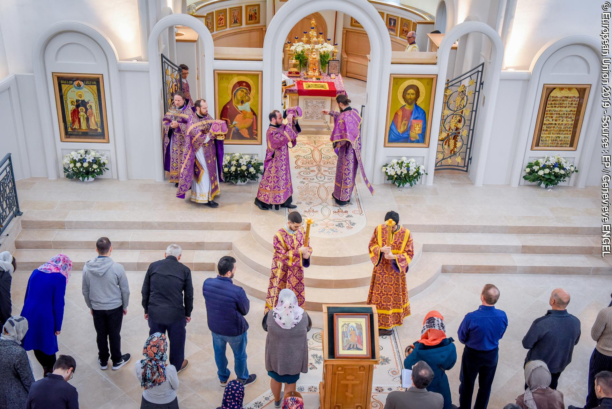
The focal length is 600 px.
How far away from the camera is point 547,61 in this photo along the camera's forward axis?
11359 millimetres

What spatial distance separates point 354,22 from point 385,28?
367 inches

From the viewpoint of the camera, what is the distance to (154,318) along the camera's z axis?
6.91m

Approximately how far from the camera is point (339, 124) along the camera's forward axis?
10266 millimetres

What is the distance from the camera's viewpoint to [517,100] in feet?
38.5

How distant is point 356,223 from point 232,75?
3.64 metres

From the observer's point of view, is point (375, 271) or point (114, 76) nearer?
point (375, 271)

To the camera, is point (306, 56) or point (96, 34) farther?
point (306, 56)

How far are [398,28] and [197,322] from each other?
13491 mm

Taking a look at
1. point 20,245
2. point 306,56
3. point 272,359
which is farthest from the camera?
point 306,56

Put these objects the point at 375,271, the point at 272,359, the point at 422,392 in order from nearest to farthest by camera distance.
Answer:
the point at 422,392, the point at 272,359, the point at 375,271

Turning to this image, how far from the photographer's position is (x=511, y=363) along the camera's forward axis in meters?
8.05

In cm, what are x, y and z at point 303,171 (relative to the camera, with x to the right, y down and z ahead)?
(-5, -68, 1229)

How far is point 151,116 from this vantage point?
11336 mm

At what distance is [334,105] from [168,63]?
15.5ft

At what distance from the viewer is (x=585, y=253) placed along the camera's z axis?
10609 mm

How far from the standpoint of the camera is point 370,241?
26.0ft

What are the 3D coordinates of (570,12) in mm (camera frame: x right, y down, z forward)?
(5135, -3712, 11562)

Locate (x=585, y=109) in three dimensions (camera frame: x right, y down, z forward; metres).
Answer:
(5.49, -1.86, 11.73)

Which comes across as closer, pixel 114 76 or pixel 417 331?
pixel 417 331

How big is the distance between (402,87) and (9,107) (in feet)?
24.0

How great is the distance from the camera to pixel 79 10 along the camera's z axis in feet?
36.3

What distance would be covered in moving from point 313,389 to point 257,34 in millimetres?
15779
